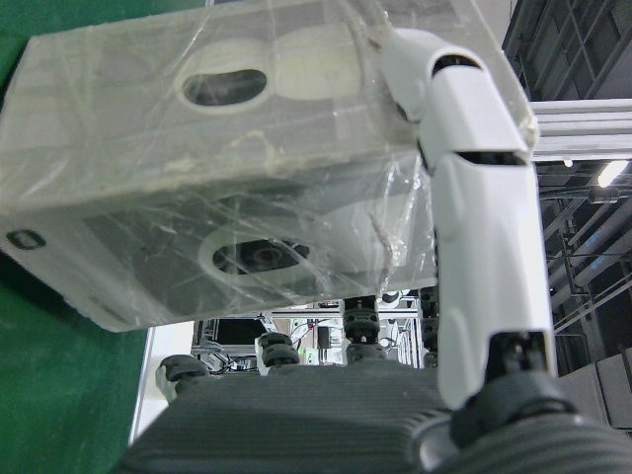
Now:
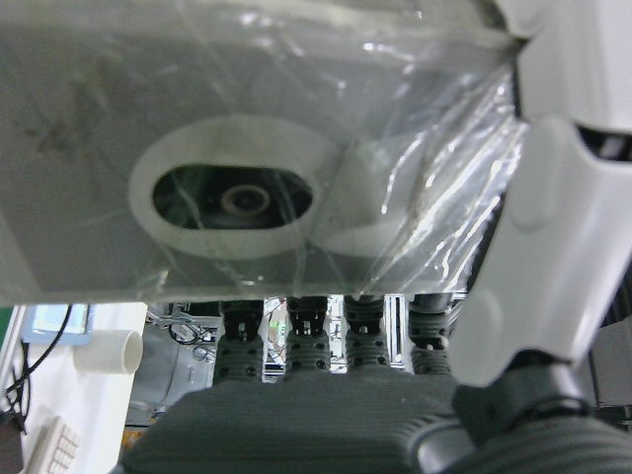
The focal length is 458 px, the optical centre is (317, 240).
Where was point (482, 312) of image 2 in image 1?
moved
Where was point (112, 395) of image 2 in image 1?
hidden
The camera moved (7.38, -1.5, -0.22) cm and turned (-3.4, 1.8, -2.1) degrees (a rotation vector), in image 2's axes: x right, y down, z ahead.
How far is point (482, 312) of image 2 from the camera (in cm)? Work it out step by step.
Same point in image 1: it moved, so can't triangulate
Estimated depth ≈ 7.8 cm
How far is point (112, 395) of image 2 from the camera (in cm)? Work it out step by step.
Same point in image 1: hidden, so can't triangulate
Estimated depth ≈ 100.1 cm
